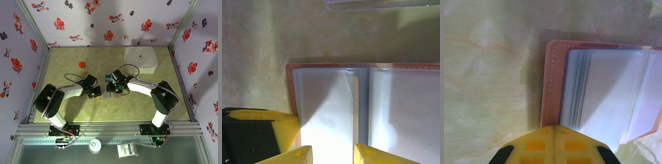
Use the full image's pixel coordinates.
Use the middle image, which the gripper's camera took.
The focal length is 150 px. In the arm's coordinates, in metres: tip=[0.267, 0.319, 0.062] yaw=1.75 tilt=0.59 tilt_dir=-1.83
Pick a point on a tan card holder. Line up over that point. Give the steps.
Tan card holder: pixel (400, 111)
Going straight down, the gripper lands at: (355, 130)
Error right in the image ≈ 0.031 m
Error up in the image ≈ 0.020 m
Image right, in the arm's axes = (cos(yaw), sin(yaw)) = (cos(1.75), sin(1.75)) = (-0.178, 0.984)
Image up, in the arm's axes = (-sin(yaw), cos(yaw)) = (-0.984, -0.178)
Move = error right · image right + error up · image up = 0.031 · (-0.178, 0.984) + 0.020 · (-0.984, -0.178) = (-0.025, 0.027) m
New position = tip + move = (0.267, 0.319) + (-0.025, 0.027) = (0.242, 0.346) m
Length of the move = √((-0.025)² + 0.027²) = 0.037 m
Lined up before moving (within 0.02 m)? 0.037 ≥ 0.02, so no
